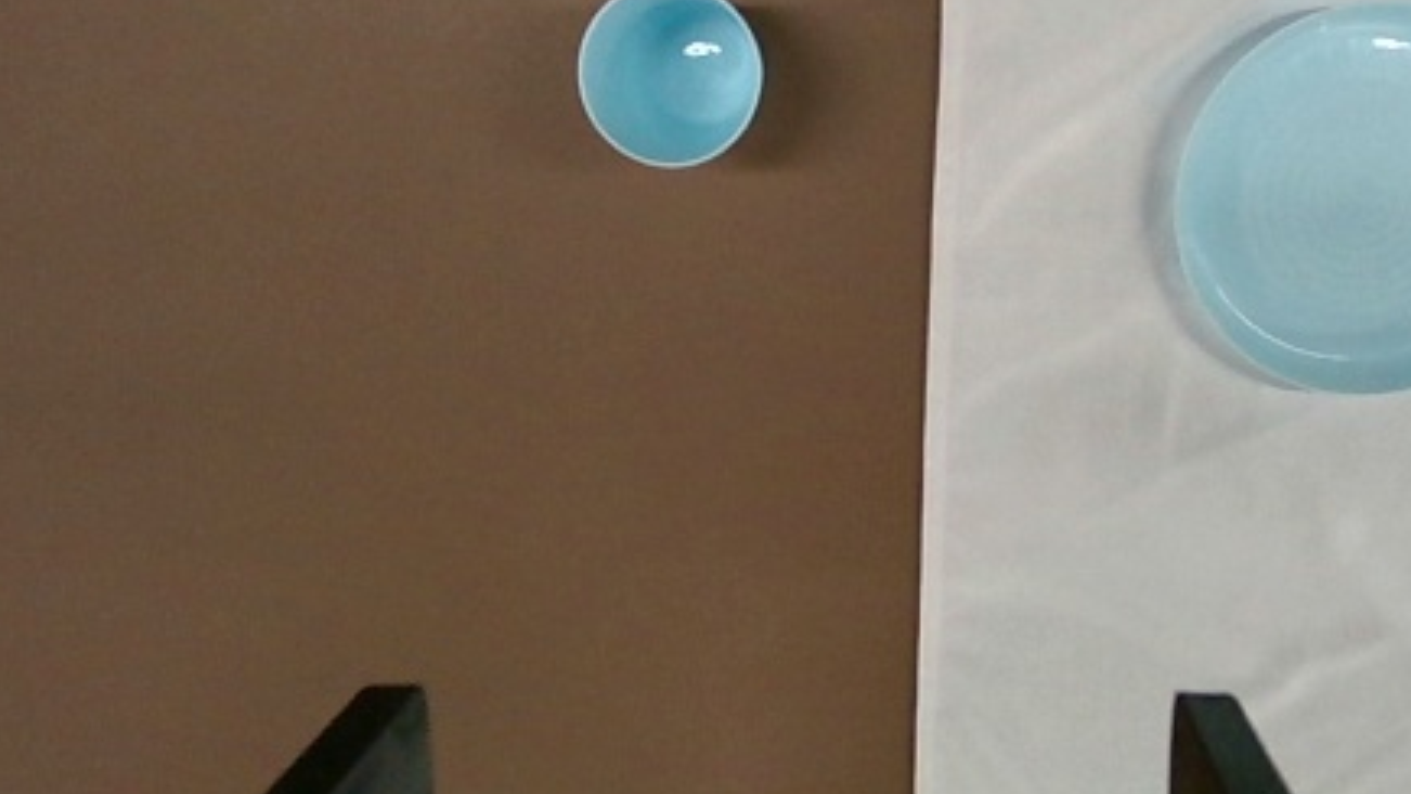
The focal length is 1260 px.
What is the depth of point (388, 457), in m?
0.642
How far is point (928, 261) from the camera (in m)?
0.613
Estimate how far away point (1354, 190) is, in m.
0.595
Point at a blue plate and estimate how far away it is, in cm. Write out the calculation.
Location: (1370, 209)
Edges: (1373, 8), (1373, 392)
Size in pixels = 392 - 8 = 384 px
Physical size ≈ 18.2 cm
Distance = focal length · physical size / size in pixels = 1260 · 18.2 / 384 = 59.7 cm
